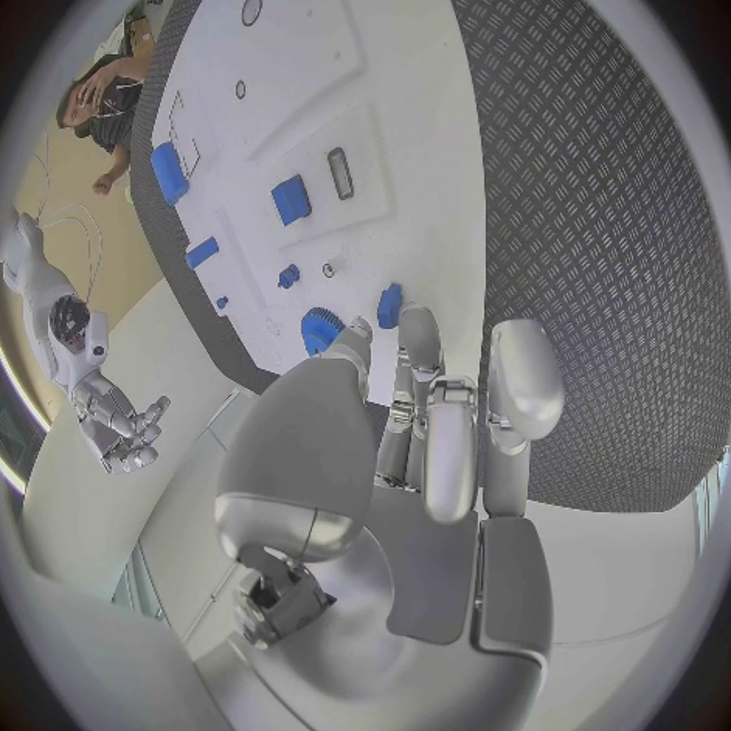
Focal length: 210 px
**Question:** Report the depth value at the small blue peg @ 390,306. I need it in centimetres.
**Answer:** 13.1 cm

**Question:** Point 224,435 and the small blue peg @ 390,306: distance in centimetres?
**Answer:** 183.9 cm

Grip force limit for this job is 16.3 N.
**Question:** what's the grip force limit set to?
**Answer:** The grip force limit is 16.3 N.

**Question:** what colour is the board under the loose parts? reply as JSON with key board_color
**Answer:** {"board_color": "white"}

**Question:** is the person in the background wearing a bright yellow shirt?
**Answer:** No, the person's shirt is dark.

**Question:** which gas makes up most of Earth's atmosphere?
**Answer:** nitrogen

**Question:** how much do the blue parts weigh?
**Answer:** can't tell from the photo

